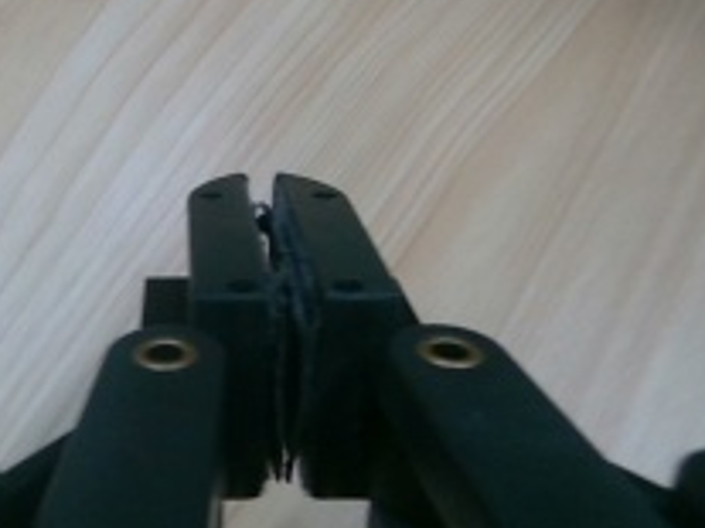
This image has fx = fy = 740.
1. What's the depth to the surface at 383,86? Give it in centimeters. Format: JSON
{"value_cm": 19.6}
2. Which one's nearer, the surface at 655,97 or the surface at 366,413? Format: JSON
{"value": "surface at 366,413"}
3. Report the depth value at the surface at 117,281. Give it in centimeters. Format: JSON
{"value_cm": 15.7}
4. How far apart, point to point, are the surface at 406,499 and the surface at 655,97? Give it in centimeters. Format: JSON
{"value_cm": 16.1}
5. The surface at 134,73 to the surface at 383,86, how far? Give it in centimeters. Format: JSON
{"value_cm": 6.5}
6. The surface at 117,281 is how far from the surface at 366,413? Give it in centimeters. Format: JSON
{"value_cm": 8.9}
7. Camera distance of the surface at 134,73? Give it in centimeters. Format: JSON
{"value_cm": 18.6}
